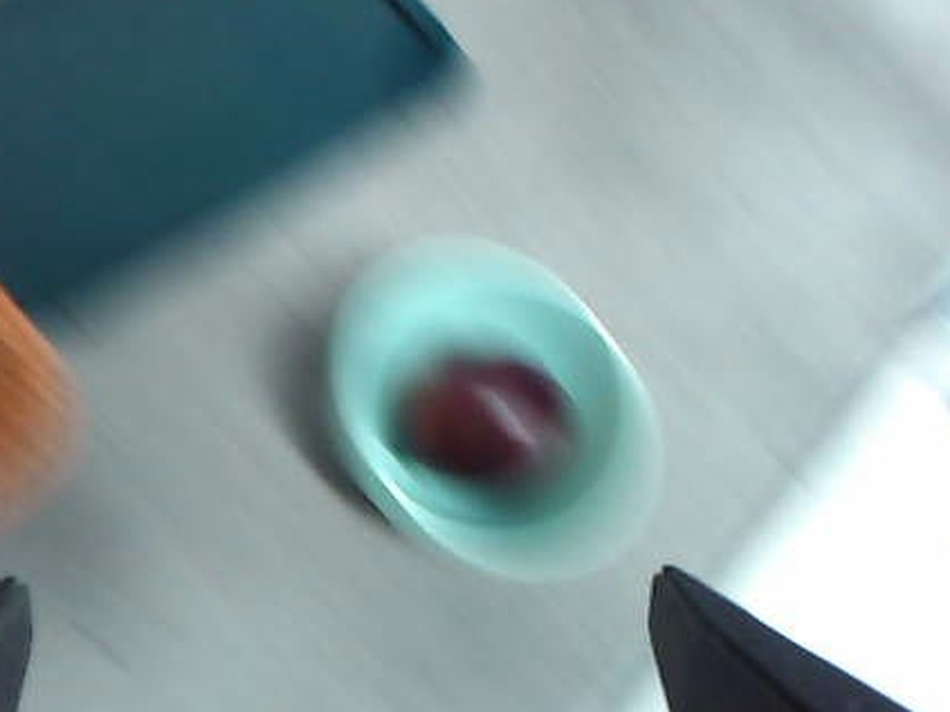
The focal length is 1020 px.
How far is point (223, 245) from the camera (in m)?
0.43
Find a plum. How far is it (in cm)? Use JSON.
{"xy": [490, 421], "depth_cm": 38.5}
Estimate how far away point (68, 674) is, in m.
0.34
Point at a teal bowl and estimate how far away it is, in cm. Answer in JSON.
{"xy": [445, 297], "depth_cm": 41.9}
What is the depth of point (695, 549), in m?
0.44
